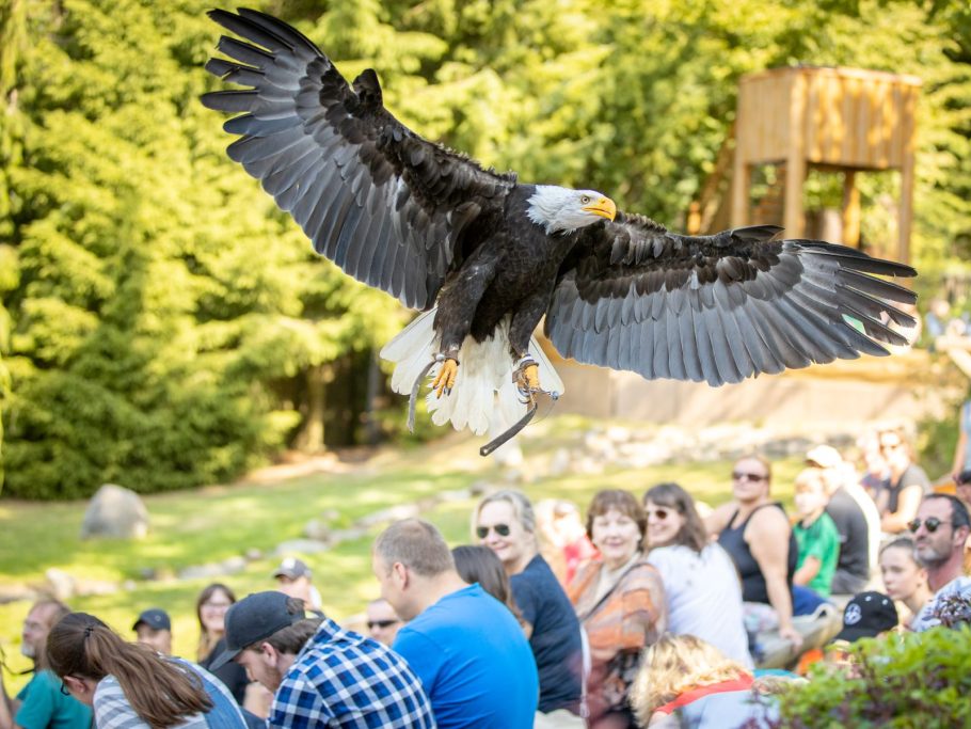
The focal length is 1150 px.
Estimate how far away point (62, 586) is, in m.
9.789
